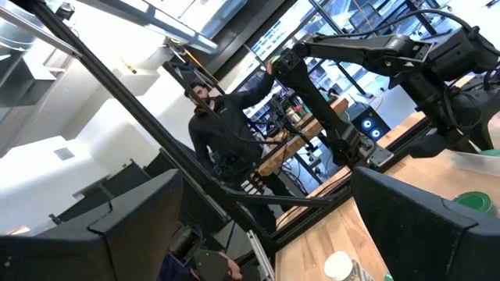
am i left of the green-lidded jar at column 474, row 199
yes

how far till the fingertips are even with the green-lidded jar at column 474, row 199
I need it in metres. Number only.
0.167

